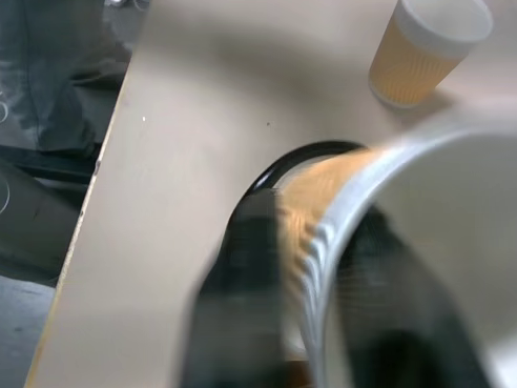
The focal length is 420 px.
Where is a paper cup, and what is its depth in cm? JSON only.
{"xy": [440, 20], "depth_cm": 30.5}
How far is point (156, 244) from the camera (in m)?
0.258
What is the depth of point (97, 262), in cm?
24.5
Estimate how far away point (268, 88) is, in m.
0.339
